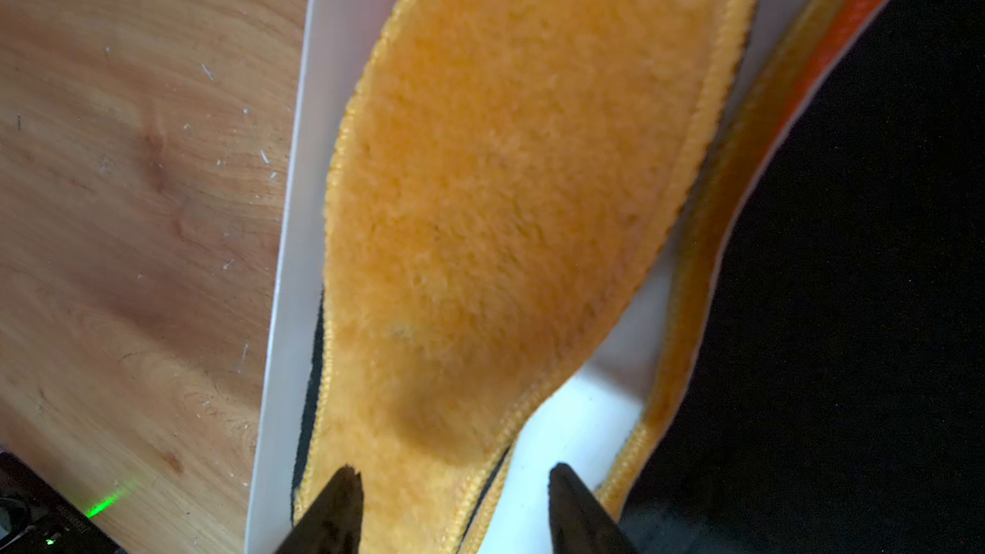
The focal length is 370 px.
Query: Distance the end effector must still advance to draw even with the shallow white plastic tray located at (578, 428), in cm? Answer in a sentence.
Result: Only counting the approach direction, the shallow white plastic tray located at (578, 428) is forward of the fingertip plane by 2.9 cm.
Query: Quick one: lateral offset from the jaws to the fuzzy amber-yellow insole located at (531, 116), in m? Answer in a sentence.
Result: I need to move sideways to line up with the fuzzy amber-yellow insole located at (531, 116), and the move is 0.017 m to the right.
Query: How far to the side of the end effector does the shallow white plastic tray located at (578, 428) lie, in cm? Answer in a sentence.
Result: The sideways correction needed to align the end effector with the shallow white plastic tray located at (578, 428) is 4.3 cm to the right.
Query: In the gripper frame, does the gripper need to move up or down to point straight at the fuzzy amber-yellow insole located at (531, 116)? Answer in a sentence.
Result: In the gripper's own frame, pointing straight at the fuzzy amber-yellow insole located at (531, 116) requires the gripper to move up.
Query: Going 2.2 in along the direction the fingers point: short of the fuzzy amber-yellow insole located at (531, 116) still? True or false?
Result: false
